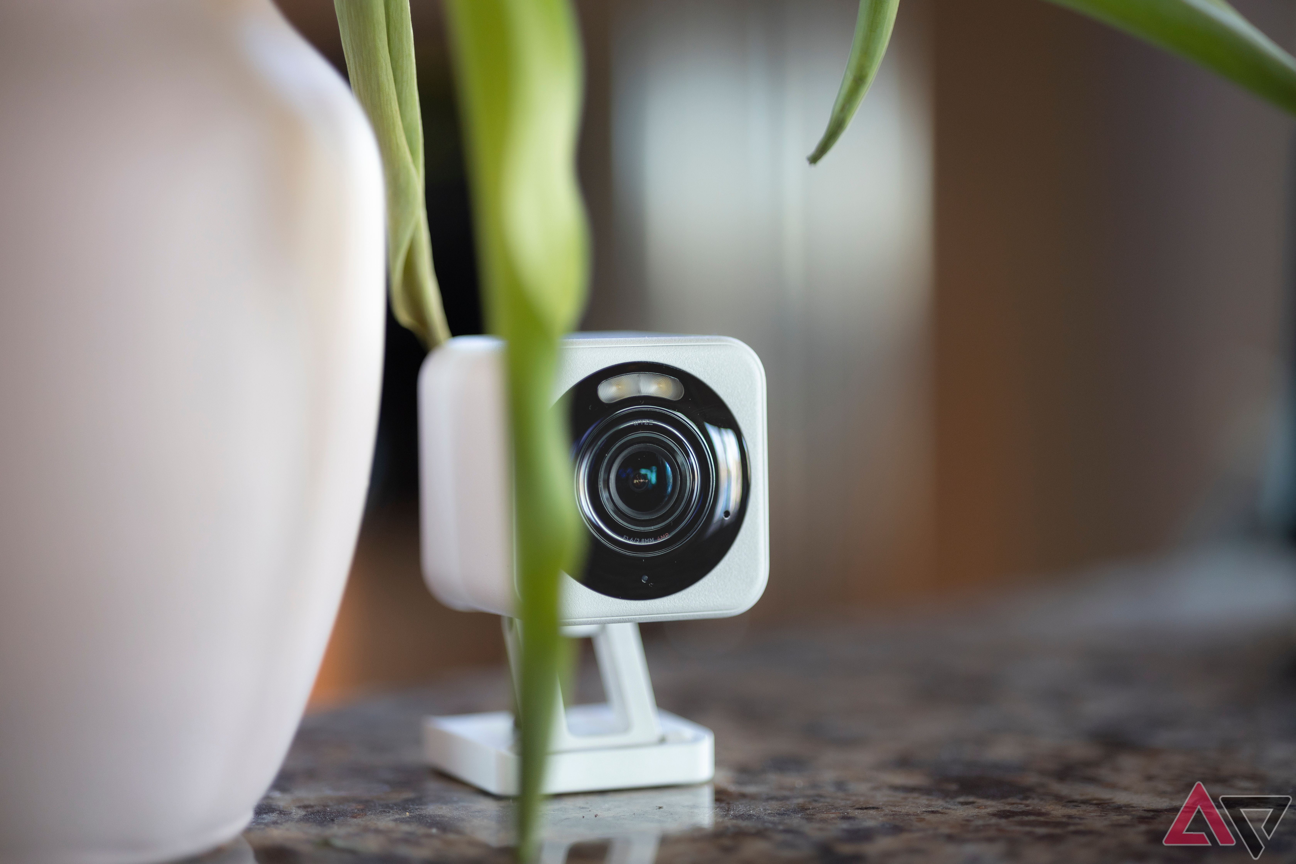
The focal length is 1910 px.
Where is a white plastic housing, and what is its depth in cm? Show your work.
Location: (489, 488)
Edges: (421, 473), (766, 476)
Span in the image = sqrt((766 - 421)**2 + (476 - 473)**2) = 345 px
Physical span ~ 6.6 cm
Depth = focal length * physical span / span in the image = 1910 * 6.6 / 345 = 36.5 cm
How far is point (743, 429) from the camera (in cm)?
36.6
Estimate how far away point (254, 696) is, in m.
0.325
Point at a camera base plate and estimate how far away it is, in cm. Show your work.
Location: (581, 729)
Edges: (423, 742), (705, 727)
Span in the image = sqrt((705 - 423)**2 + (742 - 727)**2) = 282 px
Physical span ~ 5.8 cm
Depth = focal length * physical span / span in the image = 1910 * 5.8 / 282 = 39.3 cm
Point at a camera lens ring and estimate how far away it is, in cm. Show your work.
Location: (613, 505)
Edges: (635, 556), (652, 407)
Span in the image = sqrt((652 - 635)**2 + (556 - 407)**2) = 150 px
Physical span ~ 2.8 cm
Depth = focal length * physical span / span in the image = 1910 * 2.8 / 150 = 35.7 cm
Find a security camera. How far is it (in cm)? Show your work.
Location: (629, 516)
Edges: (567, 792), (629, 337)
Span in the image = sqrt((629 - 567)**2 + (792 - 337)**2) = 459 px
Physical span ~ 8.8 cm
Depth = focal length * physical span / span in the image = 1910 * 8.8 / 459 = 36.6 cm
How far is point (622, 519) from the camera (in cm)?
36.3
